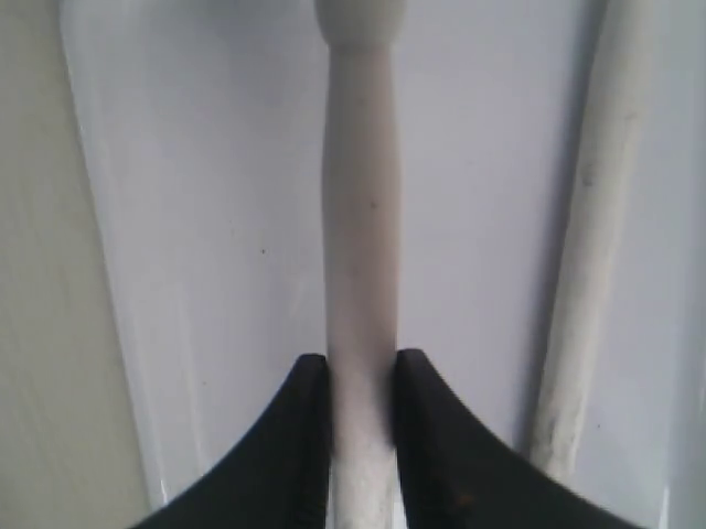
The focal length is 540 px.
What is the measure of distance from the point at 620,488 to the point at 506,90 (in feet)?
0.470

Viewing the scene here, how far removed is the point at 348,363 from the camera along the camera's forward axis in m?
0.111

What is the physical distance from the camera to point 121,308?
6.69 inches

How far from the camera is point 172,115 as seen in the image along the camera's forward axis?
157 mm

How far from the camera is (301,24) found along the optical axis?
0.499ft

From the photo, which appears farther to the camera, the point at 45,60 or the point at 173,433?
the point at 173,433

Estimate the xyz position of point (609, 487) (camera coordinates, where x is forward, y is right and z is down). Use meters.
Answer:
(0.192, 0.090, 0.085)

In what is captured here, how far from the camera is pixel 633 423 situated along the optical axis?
0.186 metres

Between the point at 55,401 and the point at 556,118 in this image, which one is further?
the point at 55,401

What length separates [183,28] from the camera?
5.97 inches

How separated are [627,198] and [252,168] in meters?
0.113

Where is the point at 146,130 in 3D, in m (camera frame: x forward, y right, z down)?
(0.158, -0.059, -0.033)

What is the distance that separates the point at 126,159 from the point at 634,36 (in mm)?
148

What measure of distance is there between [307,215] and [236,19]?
0.058 meters

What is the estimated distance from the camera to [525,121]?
6.29 inches

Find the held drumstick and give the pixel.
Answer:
[360, 220]

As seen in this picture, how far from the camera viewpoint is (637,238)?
0.554 feet
